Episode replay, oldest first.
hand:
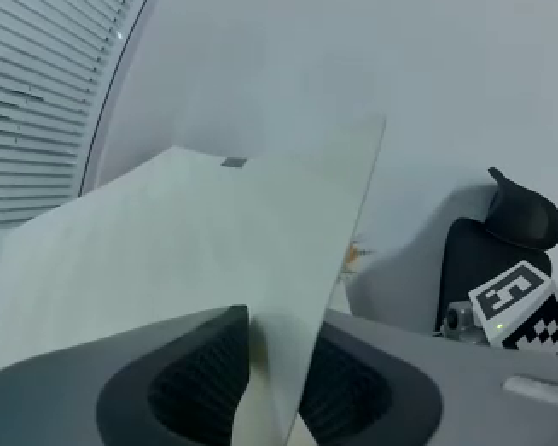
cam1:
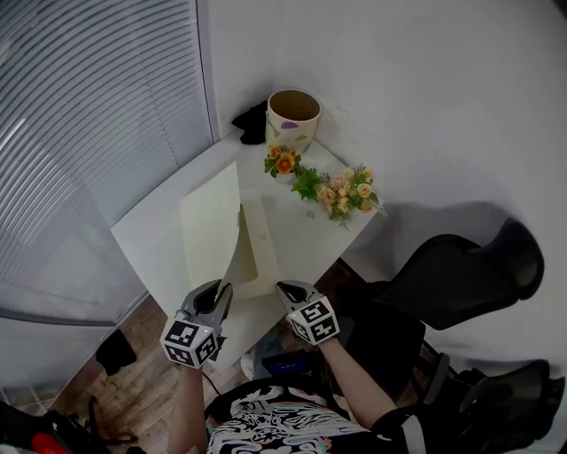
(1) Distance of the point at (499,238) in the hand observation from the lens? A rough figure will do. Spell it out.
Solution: Fifty-one centimetres
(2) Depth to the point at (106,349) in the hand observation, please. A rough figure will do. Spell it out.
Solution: Seven centimetres
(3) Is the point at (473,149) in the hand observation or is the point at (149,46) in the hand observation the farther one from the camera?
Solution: The point at (473,149) in the hand observation
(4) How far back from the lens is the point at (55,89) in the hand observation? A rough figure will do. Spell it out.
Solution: Thirty-three centimetres
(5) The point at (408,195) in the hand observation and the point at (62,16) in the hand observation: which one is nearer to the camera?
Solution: The point at (62,16) in the hand observation
